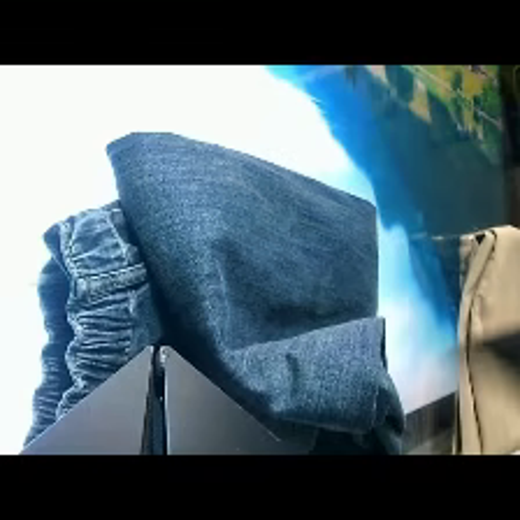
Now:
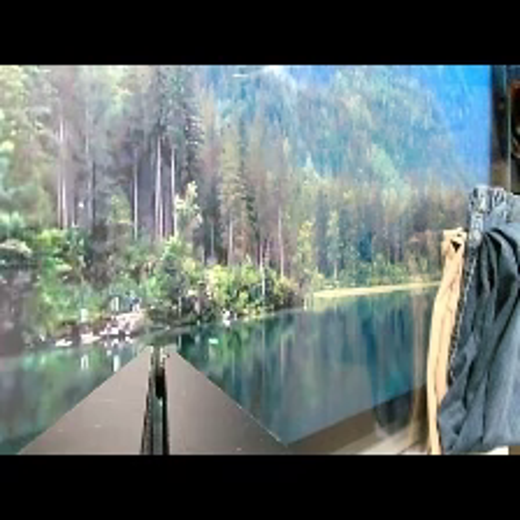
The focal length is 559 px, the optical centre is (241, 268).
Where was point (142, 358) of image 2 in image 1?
on the gripper
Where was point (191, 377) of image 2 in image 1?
on the gripper
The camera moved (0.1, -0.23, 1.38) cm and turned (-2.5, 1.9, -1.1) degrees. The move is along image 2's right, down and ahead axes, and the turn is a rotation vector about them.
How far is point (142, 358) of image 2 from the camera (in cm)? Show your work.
Match in image 1: it moves with the camera, so can't triangulate
Depth by eye ~ 15.0 cm
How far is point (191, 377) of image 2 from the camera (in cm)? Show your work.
Match in image 1: it moves with the camera, so can't triangulate
Depth by eye ~ 13.7 cm
